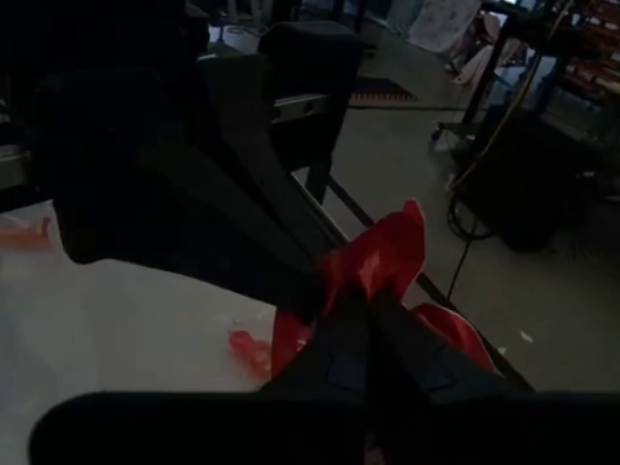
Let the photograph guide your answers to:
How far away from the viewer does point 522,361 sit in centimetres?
153.7

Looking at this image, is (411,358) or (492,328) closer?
(411,358)

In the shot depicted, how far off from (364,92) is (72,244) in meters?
3.602

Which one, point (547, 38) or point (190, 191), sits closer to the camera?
point (190, 191)

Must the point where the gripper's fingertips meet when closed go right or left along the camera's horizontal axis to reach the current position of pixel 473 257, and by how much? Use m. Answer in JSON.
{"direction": "right", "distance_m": 0.777}

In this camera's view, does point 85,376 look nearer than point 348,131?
Yes

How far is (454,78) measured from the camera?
4.212 meters

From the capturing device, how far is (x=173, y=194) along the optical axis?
101 millimetres

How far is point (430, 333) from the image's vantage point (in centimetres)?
7.7

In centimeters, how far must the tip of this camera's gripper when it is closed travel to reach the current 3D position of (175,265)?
5.3

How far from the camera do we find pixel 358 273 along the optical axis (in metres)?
0.102

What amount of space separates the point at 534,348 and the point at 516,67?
100.19 inches

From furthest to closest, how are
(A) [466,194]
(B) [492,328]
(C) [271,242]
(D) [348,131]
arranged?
(D) [348,131] > (A) [466,194] > (B) [492,328] > (C) [271,242]

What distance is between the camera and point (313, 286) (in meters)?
0.098

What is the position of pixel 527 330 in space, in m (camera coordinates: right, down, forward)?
(0.894, 0.401, 1.678)

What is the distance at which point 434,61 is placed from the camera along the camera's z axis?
15.662ft

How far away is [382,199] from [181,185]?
2210 millimetres

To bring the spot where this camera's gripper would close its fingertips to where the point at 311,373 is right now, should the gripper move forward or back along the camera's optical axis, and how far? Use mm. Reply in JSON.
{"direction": "back", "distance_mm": 46}

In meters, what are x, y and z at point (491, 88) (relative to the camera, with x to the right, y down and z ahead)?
(1.402, -1.111, 3.176)

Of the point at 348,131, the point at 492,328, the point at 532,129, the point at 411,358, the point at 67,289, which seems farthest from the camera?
the point at 348,131

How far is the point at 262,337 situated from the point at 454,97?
401.2cm

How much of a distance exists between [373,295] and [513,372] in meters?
1.640

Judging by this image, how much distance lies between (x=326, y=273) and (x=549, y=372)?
1749mm

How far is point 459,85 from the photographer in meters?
4.128

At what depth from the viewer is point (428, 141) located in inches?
119.16

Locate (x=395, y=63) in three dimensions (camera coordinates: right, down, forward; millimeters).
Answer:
(900, -1759, 4348)

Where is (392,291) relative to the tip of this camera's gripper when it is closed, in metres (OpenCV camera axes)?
(0.006, -0.004, -0.003)
